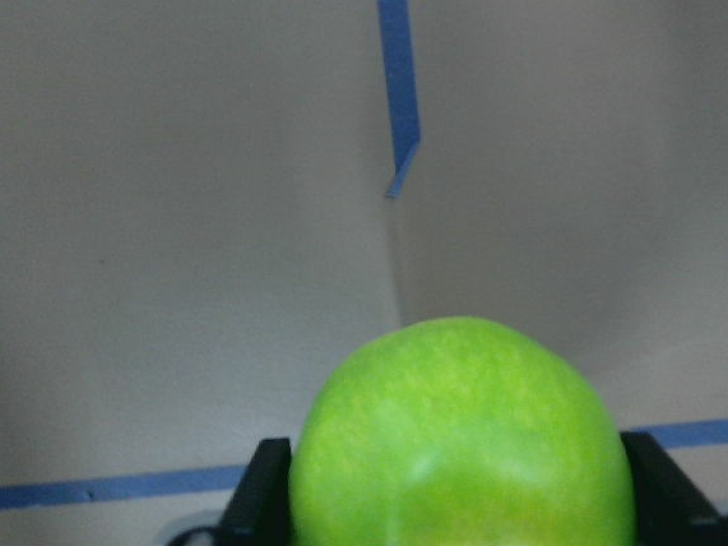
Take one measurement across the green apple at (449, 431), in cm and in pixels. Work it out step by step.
True size ≈ 7.7 cm
Edges: (302, 431), (617, 431)
Size in pixels = 617 - 302 = 315 px
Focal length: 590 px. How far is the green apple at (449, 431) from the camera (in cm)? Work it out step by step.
Depth = focal length · true size / size in pixels = 590 · 7.7 / 315 = 14.4 cm
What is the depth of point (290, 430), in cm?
21.8
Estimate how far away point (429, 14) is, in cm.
19.2
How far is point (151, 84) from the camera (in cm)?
19.9
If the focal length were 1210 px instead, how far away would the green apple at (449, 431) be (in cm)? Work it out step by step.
Depth = focal length · true size / size in pixels = 1210 · 7.7 / 315 = 29.6 cm
